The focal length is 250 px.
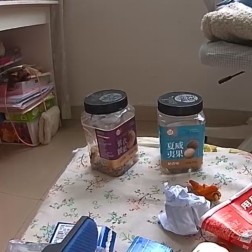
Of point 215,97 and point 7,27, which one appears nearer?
point 7,27

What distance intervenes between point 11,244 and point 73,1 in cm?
133.9

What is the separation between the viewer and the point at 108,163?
0.537 meters

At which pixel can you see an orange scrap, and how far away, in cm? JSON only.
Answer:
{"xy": [203, 189], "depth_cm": 44.1}

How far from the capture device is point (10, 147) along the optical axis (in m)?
1.360

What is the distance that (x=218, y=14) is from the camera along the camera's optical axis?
69.3 centimetres

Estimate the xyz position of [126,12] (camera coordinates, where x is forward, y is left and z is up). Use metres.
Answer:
(1.276, 0.032, 0.613)

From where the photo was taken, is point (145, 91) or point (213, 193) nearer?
point (213, 193)

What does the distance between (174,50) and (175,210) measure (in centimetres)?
107.7

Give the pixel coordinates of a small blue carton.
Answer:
(62, 231)

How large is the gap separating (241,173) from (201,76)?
911mm

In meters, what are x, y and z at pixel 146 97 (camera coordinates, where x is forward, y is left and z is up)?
(1.442, -0.114, 0.161)

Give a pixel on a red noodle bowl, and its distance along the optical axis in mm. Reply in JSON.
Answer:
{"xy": [246, 215], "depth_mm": 328}

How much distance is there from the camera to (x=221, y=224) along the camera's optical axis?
311 mm

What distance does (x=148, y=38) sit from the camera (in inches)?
51.28

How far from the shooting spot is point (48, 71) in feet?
4.644

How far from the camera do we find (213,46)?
72.0 cm

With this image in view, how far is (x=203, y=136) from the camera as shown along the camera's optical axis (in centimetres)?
49.2

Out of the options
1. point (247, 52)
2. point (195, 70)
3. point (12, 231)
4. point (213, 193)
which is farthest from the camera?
point (195, 70)

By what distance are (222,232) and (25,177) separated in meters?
0.987
